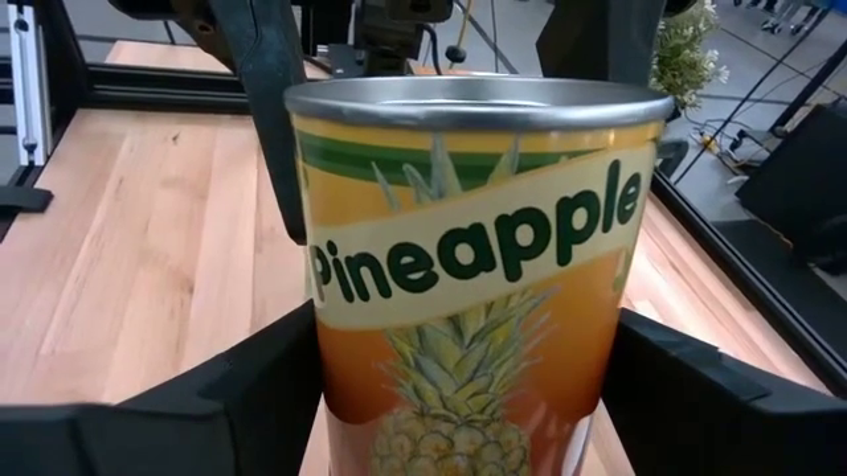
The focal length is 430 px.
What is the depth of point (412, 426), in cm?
7.7
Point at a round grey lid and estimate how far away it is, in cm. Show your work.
Position in the image: (327, 101)
Edge pixels: (286, 100), (672, 105)
Size in the image = sqrt((672 - 286)^2 + (105 - 100)^2) = 386 px
Actual size ≈ 6.0 cm
Distance = focal length * actual size / size in the image = 430 * 6.0 / 386 = 6.7 cm
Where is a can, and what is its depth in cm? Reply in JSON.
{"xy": [474, 176], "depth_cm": 5.9}
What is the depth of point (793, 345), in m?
0.44
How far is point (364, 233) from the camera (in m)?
0.07
